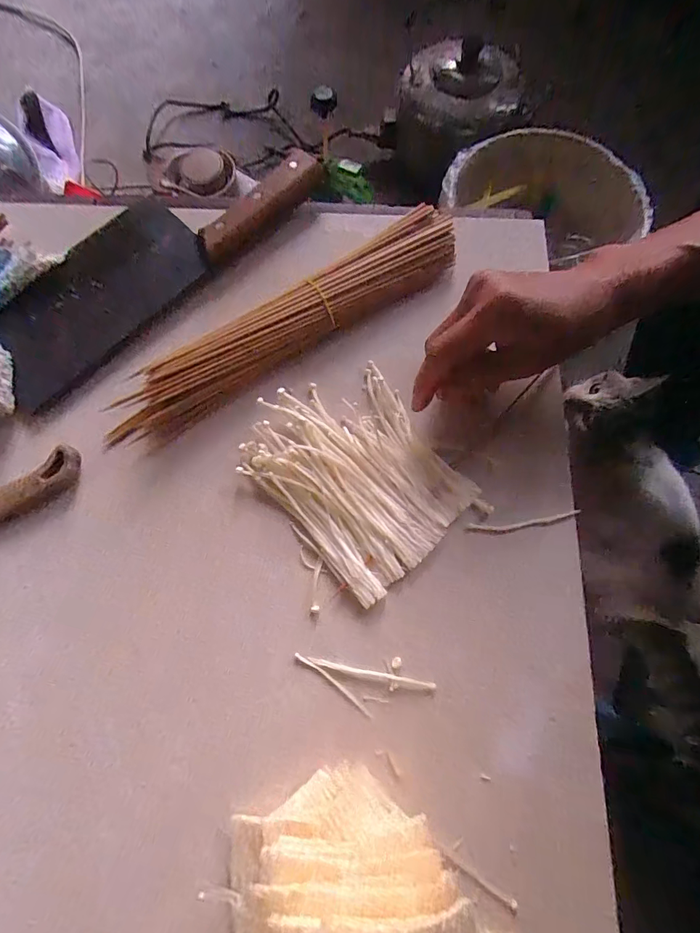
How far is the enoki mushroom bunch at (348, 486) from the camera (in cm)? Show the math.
Edges: (279, 387), (424, 559)
Actual size ≈ 15.4 cm
Apparent size = √((424 - 279)² + (559 - 387)²) = 225 px
Focal length ≈ 430 px
Depth = focal length × actual size / apparent size = 430 × 15.4 / 225 = 29.4 cm
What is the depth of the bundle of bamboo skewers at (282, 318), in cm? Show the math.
Edges: (109, 433), (455, 227)
Actual size ≈ 29.1 cm
Apparent size = √((455 - 109)² + (433 - 227)²) = 403 px
Depth = focal length × actual size / apparent size = 430 × 29.1 / 403 = 31.0 cm
